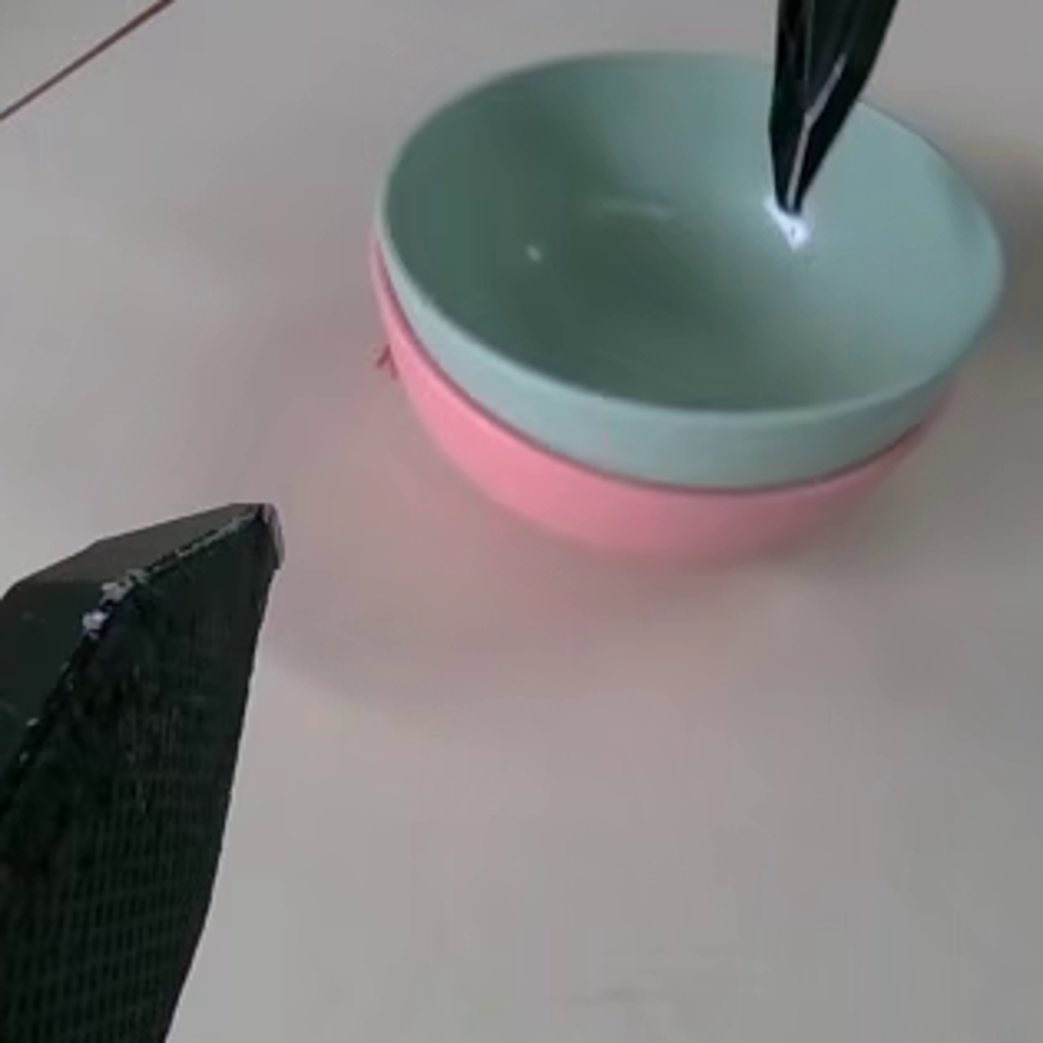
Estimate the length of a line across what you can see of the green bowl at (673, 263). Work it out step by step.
Real size: about 12.4 cm
Edge pixels: (405, 149), (950, 382)
Size in the image = sqrt((950 - 405)^2 + (382 - 149)^2) = 593 px
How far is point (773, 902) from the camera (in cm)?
24.3
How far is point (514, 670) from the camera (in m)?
0.263
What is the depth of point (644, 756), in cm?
25.7
